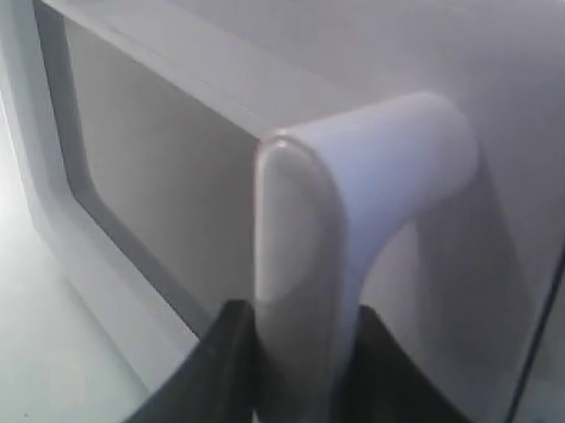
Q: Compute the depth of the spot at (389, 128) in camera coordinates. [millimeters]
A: 83 millimeters
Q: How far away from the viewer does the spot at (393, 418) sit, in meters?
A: 0.076 meters
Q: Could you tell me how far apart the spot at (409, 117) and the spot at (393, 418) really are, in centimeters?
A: 4.1 centimeters
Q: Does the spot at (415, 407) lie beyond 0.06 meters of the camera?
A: yes
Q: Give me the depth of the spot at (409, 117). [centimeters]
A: 8.5 centimeters
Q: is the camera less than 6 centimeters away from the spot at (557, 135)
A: no
